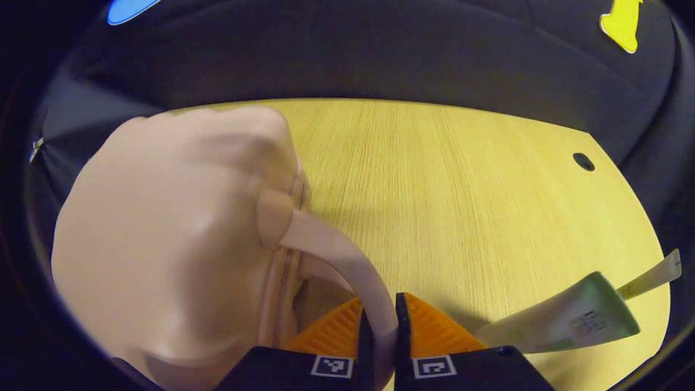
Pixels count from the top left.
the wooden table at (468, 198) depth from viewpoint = 10.4 in
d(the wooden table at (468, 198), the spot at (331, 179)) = 6.8 in
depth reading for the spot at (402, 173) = 11.7 in
